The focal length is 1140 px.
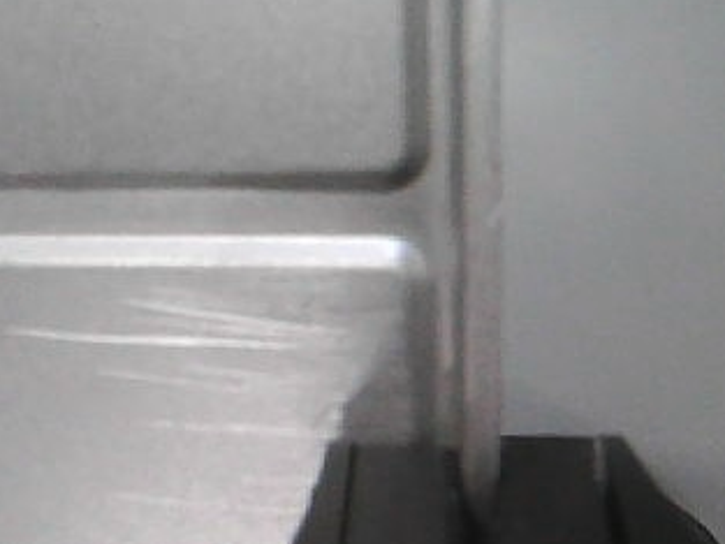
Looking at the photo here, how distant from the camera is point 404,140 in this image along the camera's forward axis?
0.390ft

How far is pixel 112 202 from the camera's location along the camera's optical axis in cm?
13.3

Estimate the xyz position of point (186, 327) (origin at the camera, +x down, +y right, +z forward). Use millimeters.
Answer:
(6, -20, 137)

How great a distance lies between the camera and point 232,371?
13.7 centimetres

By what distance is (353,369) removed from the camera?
13.1cm

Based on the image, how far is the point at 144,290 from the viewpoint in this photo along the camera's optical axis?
5.35 inches

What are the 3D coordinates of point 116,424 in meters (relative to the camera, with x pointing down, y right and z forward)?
(0.018, -0.030, 0.144)

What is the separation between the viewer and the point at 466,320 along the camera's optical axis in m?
0.119

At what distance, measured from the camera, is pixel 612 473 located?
0.101m

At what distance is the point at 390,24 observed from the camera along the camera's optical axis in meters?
0.115

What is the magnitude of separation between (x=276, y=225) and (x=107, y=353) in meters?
0.029

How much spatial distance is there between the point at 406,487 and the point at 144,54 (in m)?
0.053

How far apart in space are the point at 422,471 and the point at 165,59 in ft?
0.165

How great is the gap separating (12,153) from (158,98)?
22mm

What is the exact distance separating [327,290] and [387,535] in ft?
0.136

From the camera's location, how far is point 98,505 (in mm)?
148

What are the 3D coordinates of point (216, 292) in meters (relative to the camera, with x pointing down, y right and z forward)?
(0.002, -0.017, 0.134)
